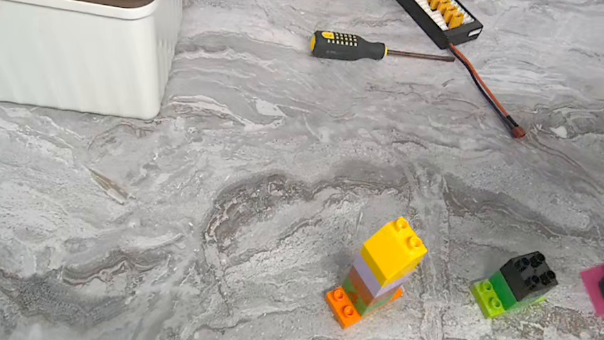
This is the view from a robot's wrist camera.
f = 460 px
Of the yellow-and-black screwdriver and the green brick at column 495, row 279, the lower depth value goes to the green brick.
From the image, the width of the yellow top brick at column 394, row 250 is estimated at 4.1 centimeters.
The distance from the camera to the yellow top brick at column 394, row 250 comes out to 33.4 centimeters.
